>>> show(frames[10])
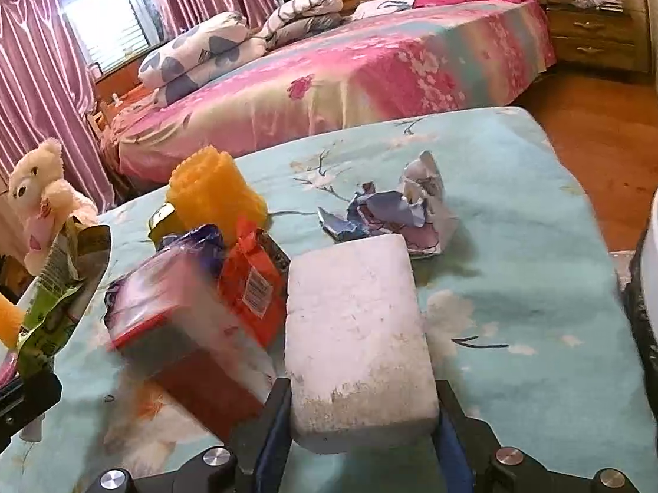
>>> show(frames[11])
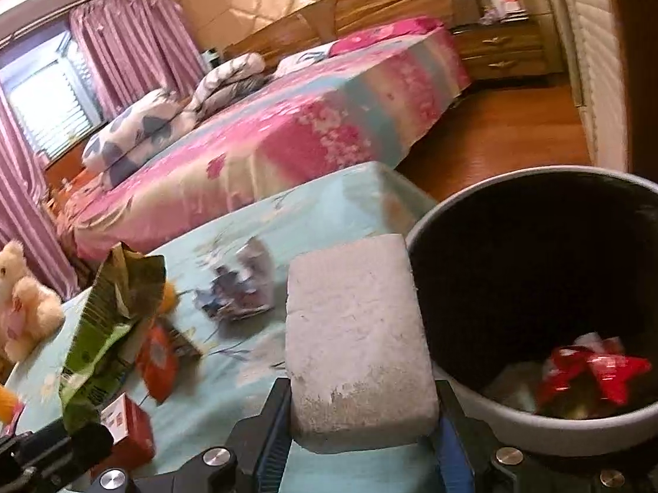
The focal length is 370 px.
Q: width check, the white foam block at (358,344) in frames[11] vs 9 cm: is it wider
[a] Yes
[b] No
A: [b]
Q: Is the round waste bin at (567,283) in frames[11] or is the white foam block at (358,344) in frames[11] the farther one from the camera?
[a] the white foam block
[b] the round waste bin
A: [b]
